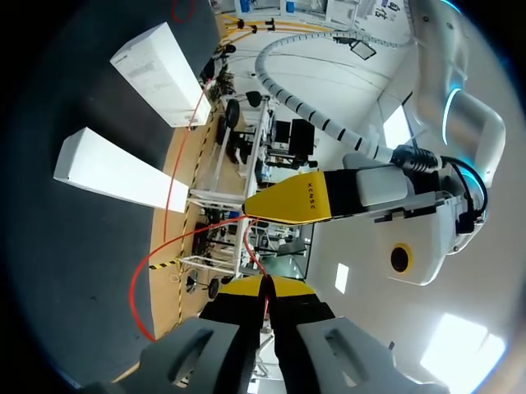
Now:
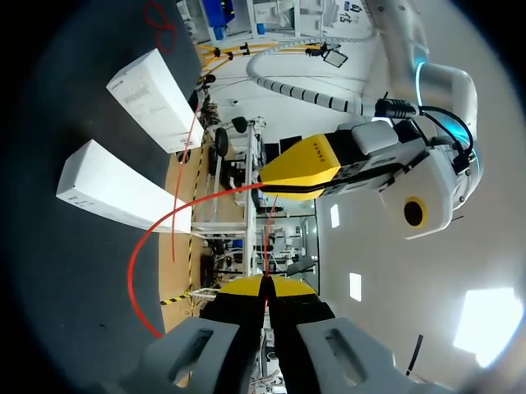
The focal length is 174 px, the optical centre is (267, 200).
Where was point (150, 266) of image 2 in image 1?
[143, 240]
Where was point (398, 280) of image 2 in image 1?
[383, 282]
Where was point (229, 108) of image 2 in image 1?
[246, 80]
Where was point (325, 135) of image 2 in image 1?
[325, 174]
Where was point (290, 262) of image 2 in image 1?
[283, 241]
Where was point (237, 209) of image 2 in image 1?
[239, 181]
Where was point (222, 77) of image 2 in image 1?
[242, 49]
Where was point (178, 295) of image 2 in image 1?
[168, 261]
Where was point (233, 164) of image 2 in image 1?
[241, 136]
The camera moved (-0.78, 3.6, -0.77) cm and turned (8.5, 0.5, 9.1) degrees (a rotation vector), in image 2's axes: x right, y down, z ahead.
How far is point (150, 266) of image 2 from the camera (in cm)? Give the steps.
Match in image 1: (143, 240)
Lens distortion: too large to triangulate
Depth by eye: about 32.3 cm
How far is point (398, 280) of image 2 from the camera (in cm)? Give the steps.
Match in image 1: (383, 282)
Lens distortion: too large to triangulate
Depth by eye: about 171.2 cm
